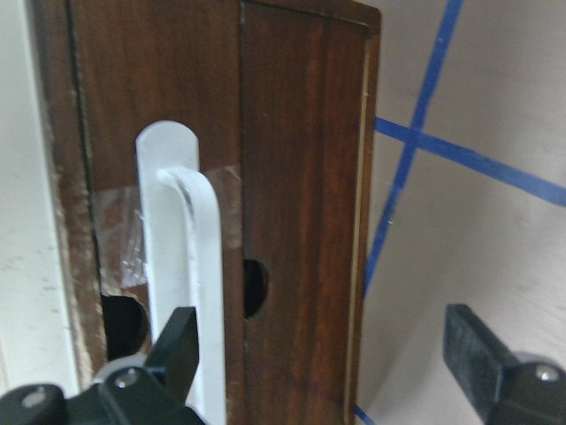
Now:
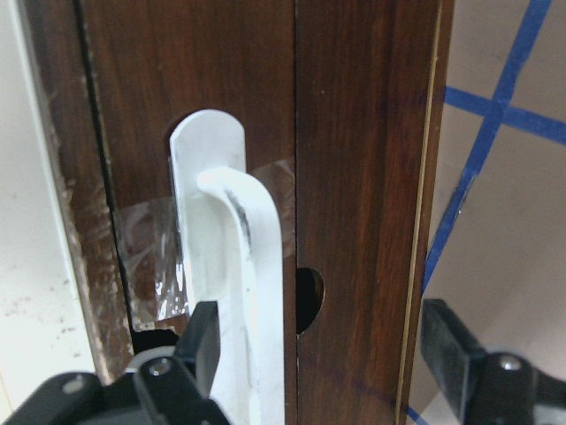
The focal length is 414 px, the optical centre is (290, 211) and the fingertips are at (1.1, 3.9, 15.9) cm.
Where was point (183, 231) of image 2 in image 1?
[145, 215]
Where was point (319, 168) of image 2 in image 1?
[263, 176]
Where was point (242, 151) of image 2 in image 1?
[196, 156]
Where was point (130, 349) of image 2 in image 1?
[98, 309]
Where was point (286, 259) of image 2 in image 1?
[233, 250]
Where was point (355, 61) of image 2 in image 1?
[293, 93]
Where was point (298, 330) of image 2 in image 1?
[246, 315]
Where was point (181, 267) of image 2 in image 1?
[142, 245]
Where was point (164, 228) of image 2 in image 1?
[130, 211]
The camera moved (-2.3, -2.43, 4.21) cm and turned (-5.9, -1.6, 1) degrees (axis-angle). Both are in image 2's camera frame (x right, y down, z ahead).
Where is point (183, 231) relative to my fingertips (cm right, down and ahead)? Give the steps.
In image 1: (145, 215)
Lens distortion: small
With the camera's turn undone = (145, 215) rotated by (5.9, 1.6, -1) degrees = (157, 175)
Shift in y = 175 - 231 = -56 px
Pixels from centre = 175 - 211 = -36 px
Depth = (focal length * move down - pixels from centre * move ahead) / shift = (414 * (-2.43) - (-36) * 4.21) / (-56) = (-1006.02 - (-151.56)) / (-56) = -854.46 / (-56) = 15.3 cm
Right of the camera = (x - centre x) * depth / focal length = (183 - 290) * 15.3 / 414 = -4.0 cm
Down from the camera = (y - centre y) * depth / focal length = (231 - 211) * 15.3 / 414 = 0.7 cm
From the fingertips = (right, down, depth) - fingertips = (-4.0, 0.7, 15.3) - (1.1, 3.9, 15.9) = (-5.1, -3.2, -0.6) cm
Between the fingers? no
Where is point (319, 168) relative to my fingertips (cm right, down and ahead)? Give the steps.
In image 1: (263, 176)
Lens distortion: small
With the camera's turn undone = (263, 176) rotated by (5.9, 1.6, -1) degrees = (273, 133)
Shift in x = 273 - 319 = -46 px
Pixels from centre = 273 - 290 = -17 px
Depth = (focal length * move right - pixels from centre * move ahead) / shift = (414 * (-2.3) - (-17) * 4.21) / (-46) = (-952.2 - (-71.57)) / (-46) = -880.63 / (-46) = 19.1 cm
Right of the camera = (x - centre x) * depth / focal length = (319 - 290) * 19.1 / 414 = 1.3 cm
Down from the camera = (y - centre y) * depth / focal length = (168 - 211) * 19.1 / 414 = -2.0 cm
From the fingertips = (right, down, depth) - fingertips = (1.3, -2.0, 19.1) - (1.1, 3.9, 15.9) = (0.2, -5.9, 3.2) cm
Between the fingers? no
